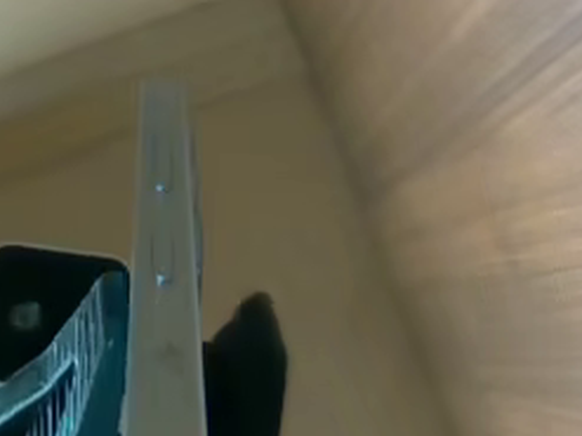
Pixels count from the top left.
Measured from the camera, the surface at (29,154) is 34 in away.
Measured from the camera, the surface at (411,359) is 35 in away.
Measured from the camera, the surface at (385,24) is 27 in away.
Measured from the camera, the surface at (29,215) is 33 in away.
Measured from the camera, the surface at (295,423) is 33 in away.
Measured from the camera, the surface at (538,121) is 21 in away.
